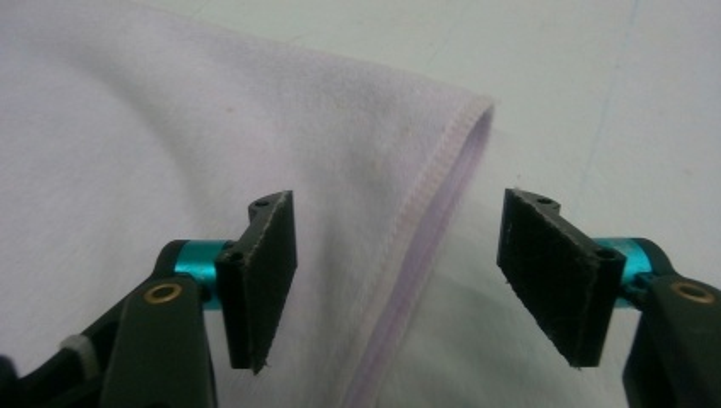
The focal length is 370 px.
what is distance of the spot at pixel x=618, y=226 to the camera
Report lengths in mm. Leave out the unit. 114
Tell me how far into the scene the spot at pixel x=614, y=291 sits, measured from the camera. Report lengths in mm. Leave out the unit. 62
Does the spot at pixel x=502, y=73 fall at a range of less than 66 mm from the camera? (Y/N) N
In this picture, how far from the camera is the spot at pixel x=136, y=172? Report lengths in mm. Leave out the unit. 142
what is distance of the spot at pixel x=497, y=182 to the camera
Report lengths in mm. Leave out the unit. 126
Give the 3D distance separating the spot at pixel x=618, y=226 and the spot at pixel x=131, y=153. Report lengths in mm. Leave out the unit. 177
Can you measure the spot at pixel x=614, y=291 to the spot at pixel x=675, y=101? Report lengths in mm. Leave out the unit. 119
